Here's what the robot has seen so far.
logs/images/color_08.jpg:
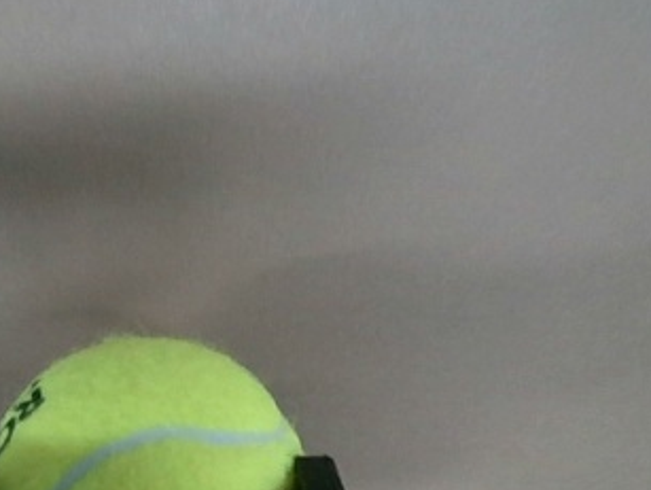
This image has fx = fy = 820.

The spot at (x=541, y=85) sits 210 mm from the camera.
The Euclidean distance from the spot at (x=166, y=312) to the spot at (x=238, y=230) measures 29 mm.
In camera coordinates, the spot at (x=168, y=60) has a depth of 193 mm.
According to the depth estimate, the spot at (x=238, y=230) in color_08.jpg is 207 mm from the camera.
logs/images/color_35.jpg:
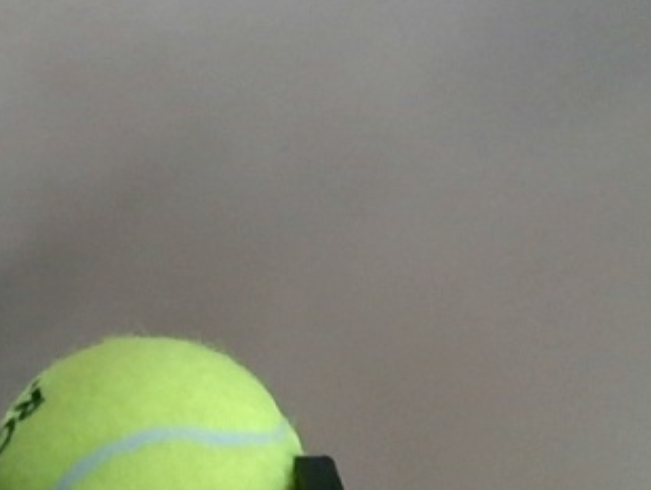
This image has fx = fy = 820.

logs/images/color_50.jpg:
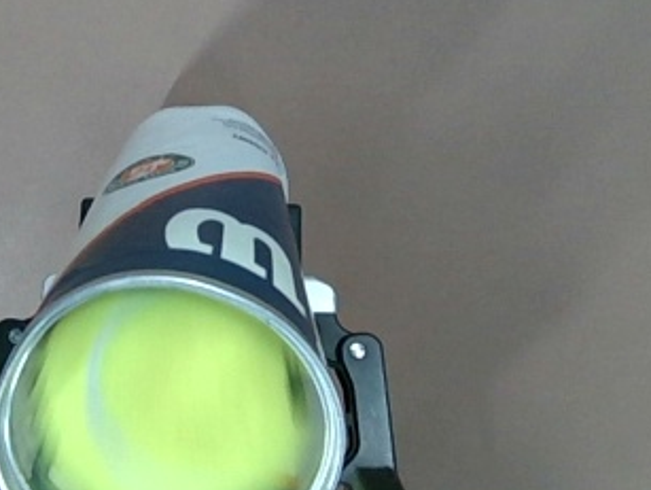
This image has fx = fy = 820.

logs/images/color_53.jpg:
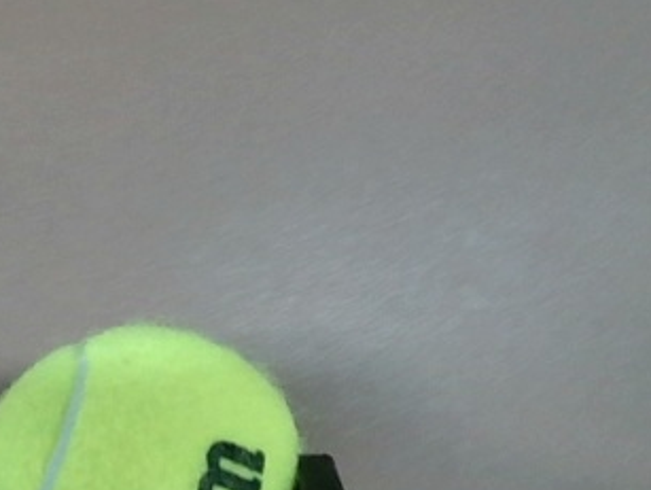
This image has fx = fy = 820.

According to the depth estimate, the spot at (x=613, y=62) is 219 mm from the camera.
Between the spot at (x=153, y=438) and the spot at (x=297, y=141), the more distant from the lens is the spot at (x=297, y=141).
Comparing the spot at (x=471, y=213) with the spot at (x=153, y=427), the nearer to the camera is the spot at (x=153, y=427).
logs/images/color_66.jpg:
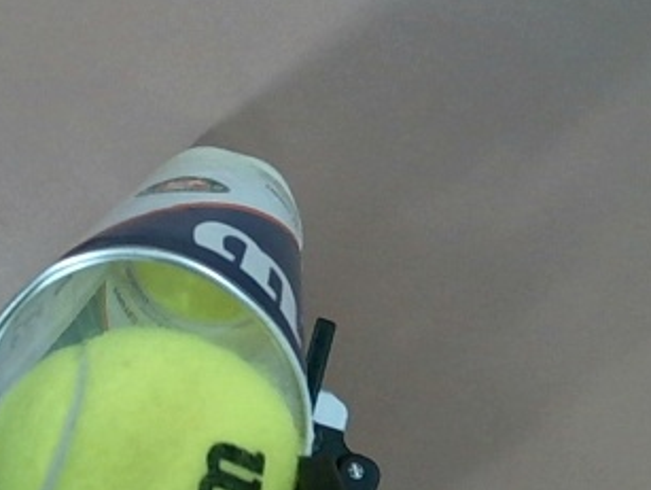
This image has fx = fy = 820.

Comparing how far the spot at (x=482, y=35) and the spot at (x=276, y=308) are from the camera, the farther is the spot at (x=482, y=35).
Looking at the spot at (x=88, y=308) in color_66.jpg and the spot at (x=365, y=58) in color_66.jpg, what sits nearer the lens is the spot at (x=88, y=308) in color_66.jpg.
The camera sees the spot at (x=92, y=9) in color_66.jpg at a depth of 354 mm.
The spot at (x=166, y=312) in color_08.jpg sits 209 mm from the camera.
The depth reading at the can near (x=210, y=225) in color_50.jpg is 176 mm.
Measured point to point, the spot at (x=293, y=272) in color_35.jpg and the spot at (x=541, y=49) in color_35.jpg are 155 mm apart.
